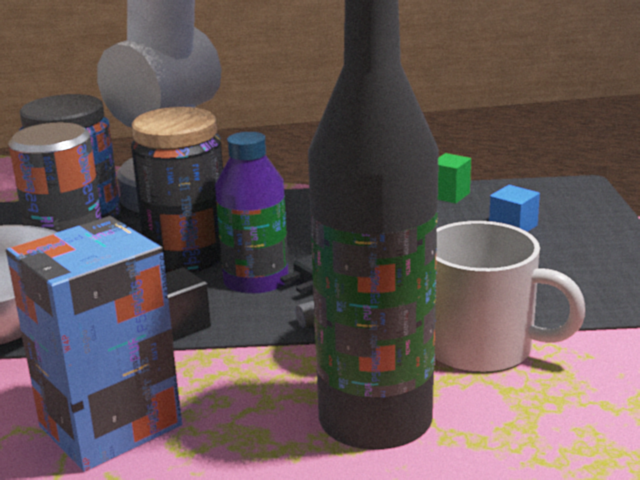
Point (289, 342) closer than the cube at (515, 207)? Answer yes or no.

yes

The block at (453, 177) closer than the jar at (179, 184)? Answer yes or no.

no

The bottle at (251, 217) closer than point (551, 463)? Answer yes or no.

no

